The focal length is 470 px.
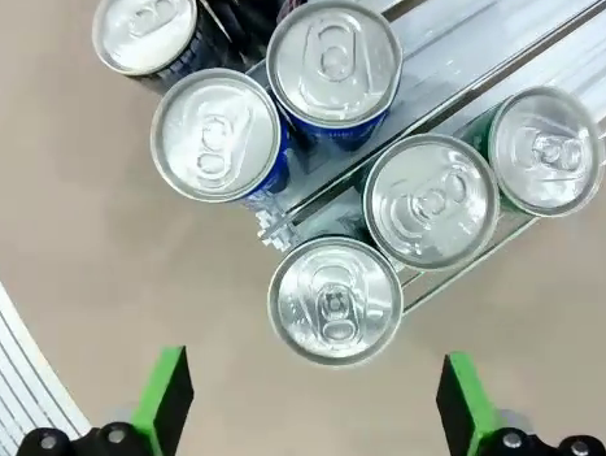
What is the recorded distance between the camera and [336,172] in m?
0.30

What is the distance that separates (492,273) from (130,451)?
10.88 inches

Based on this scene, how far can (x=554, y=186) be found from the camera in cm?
16.7

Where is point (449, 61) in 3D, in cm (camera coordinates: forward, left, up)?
(29.4, -9.9, 11.3)

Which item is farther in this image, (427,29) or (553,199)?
(427,29)

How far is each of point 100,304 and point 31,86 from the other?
188 mm

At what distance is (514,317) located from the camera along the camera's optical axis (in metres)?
0.31

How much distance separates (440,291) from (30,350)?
476mm

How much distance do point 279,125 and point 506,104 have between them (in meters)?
0.09

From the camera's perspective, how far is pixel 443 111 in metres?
0.30

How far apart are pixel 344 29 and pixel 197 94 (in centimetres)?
6.2

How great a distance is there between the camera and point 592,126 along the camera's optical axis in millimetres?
162

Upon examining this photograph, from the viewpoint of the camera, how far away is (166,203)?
325 mm

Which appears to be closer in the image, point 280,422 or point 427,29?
point 427,29

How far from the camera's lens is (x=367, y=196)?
175 millimetres

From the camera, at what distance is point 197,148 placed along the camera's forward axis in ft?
0.57

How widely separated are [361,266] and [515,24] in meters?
0.24

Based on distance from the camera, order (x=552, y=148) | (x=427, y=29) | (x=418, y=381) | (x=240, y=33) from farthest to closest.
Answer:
(x=418, y=381)
(x=427, y=29)
(x=240, y=33)
(x=552, y=148)

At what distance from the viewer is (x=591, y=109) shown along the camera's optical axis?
11.36 inches

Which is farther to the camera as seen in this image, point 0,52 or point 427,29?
point 0,52

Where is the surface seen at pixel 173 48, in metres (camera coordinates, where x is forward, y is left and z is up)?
(0.189, 0.057, 0.078)

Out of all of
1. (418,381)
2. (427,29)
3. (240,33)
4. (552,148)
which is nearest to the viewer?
(552,148)

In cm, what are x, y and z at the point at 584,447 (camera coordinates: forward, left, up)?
(8.4, -6.4, -4.9)
